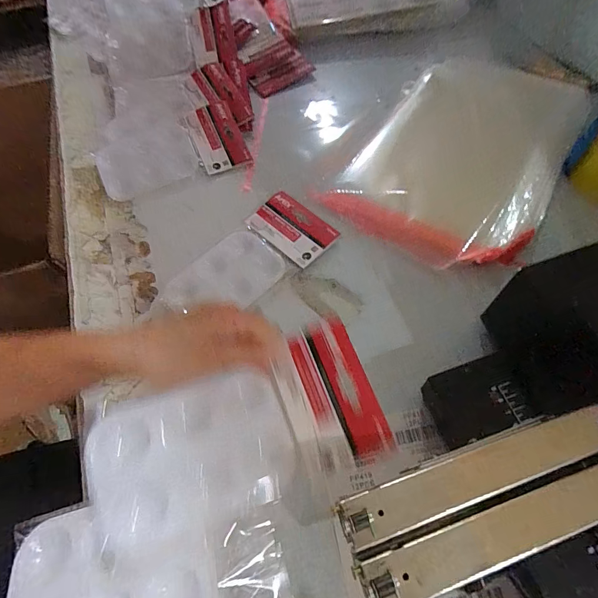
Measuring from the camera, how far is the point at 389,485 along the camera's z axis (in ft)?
0.689

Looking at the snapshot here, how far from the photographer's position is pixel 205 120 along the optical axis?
515mm

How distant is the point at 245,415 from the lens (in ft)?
0.857

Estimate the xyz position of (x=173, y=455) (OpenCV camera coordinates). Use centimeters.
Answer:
(-8.1, 10.2, 24.1)

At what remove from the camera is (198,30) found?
0.535 m

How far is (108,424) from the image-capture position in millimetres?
237

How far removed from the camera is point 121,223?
18.27 inches

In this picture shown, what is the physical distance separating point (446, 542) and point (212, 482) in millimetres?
144

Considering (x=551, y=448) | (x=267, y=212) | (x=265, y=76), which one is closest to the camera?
(x=551, y=448)

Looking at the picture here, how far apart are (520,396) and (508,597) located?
0.475 ft

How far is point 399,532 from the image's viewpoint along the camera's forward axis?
0.198 metres

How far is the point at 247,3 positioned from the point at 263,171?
14.59 inches

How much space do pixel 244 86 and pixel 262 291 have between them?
348 millimetres

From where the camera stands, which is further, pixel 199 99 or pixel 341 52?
pixel 341 52

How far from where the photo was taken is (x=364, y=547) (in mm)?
195

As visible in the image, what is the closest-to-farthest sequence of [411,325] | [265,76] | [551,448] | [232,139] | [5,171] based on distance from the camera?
[551,448], [411,325], [232,139], [265,76], [5,171]

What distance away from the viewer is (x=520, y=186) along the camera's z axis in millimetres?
435

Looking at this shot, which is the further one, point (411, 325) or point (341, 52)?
point (341, 52)

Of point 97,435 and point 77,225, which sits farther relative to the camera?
point 77,225

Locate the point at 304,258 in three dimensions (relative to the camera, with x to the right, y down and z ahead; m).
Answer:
(0.006, -0.046, 0.415)

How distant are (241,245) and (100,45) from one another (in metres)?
0.456

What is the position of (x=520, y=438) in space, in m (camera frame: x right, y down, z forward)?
(0.136, 0.086, 0.222)

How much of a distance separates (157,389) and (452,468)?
7.71 inches
